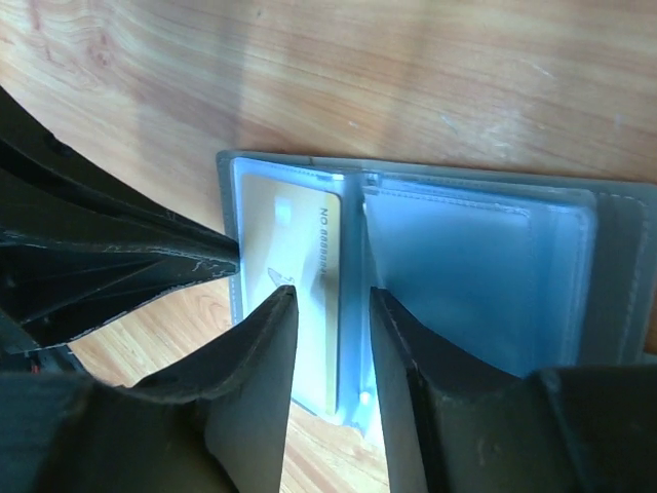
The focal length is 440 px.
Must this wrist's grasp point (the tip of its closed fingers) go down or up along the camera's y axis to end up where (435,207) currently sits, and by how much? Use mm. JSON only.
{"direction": "up", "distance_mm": 28}

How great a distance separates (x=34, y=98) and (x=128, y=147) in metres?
0.13

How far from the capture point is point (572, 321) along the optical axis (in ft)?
0.34

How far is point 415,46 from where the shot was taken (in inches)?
4.84

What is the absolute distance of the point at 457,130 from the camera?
0.12 m

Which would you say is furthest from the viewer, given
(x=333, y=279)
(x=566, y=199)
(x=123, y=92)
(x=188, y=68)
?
(x=123, y=92)

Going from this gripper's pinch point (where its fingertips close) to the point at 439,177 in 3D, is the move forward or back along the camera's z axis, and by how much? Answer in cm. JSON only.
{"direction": "back", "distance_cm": 2.3}

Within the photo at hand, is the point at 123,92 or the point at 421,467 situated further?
the point at 123,92

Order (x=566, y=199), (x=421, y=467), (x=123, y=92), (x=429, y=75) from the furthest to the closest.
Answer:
1. (x=123, y=92)
2. (x=429, y=75)
3. (x=566, y=199)
4. (x=421, y=467)

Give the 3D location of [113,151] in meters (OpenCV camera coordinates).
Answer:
(-0.124, -0.055, 0.256)

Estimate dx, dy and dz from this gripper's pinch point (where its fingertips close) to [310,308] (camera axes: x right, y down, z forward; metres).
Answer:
(-0.004, 0.005, 0.010)

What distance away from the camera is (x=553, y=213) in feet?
0.33

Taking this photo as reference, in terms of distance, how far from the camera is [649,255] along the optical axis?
0.320 feet

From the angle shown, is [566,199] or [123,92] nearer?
[566,199]

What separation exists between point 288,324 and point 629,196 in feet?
0.29

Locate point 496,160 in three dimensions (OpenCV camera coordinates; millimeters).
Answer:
(45, -23, 116)

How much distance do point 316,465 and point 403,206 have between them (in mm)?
138

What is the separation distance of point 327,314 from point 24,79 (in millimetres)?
310

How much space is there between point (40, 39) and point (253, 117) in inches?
8.25

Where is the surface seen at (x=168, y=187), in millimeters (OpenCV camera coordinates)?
(-82, -30, 227)

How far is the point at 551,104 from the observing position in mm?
104

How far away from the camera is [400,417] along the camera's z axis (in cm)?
8.6

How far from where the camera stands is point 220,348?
9.1 centimetres

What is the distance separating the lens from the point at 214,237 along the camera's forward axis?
7.04 inches

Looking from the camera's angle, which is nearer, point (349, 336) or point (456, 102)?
point (456, 102)

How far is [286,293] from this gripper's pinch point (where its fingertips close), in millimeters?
18

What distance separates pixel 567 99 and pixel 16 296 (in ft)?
0.56
